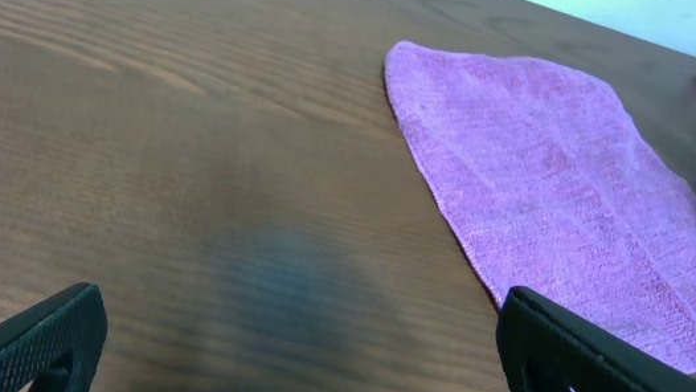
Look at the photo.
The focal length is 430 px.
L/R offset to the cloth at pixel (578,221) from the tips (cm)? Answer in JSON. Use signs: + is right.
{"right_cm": 22.1}
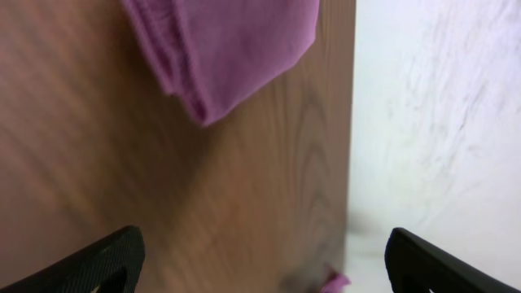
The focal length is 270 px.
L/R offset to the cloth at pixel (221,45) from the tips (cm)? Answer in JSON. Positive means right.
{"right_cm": -2.4}
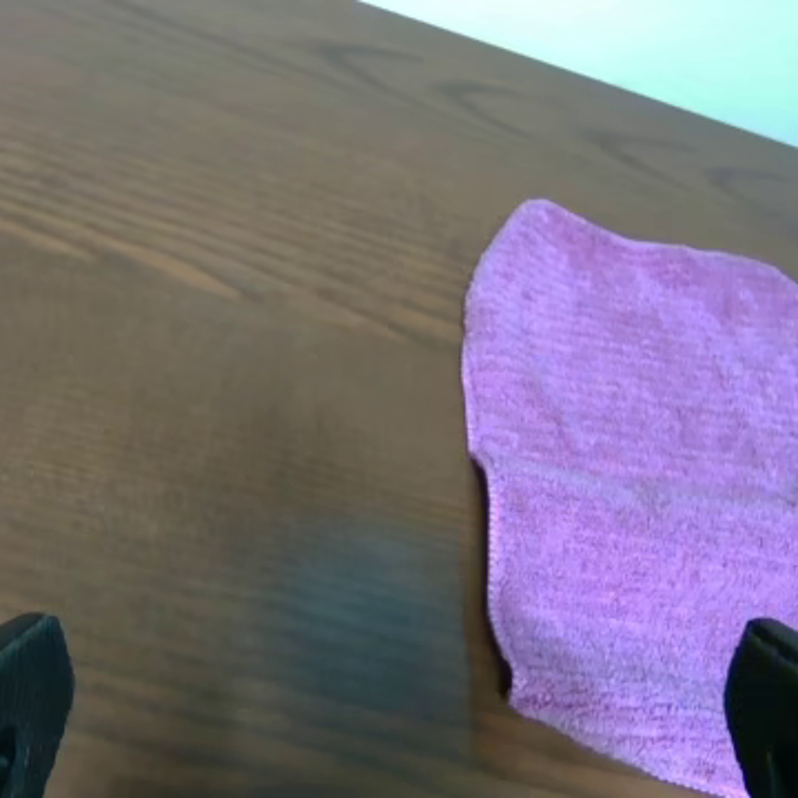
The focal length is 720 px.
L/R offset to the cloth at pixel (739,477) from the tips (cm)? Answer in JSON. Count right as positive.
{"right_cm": 15.6}
